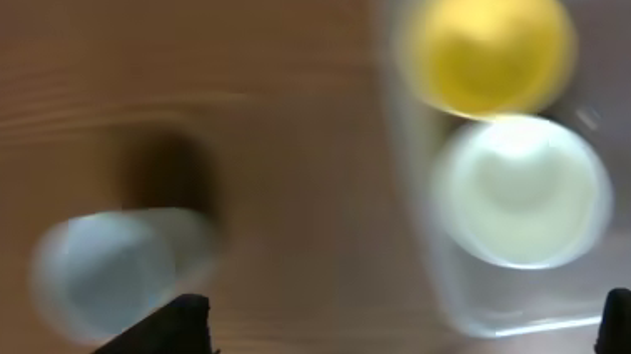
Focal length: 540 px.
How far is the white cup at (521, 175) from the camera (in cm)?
27.4
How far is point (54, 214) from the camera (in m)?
0.433
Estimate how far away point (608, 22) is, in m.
0.350
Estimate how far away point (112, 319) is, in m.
0.340
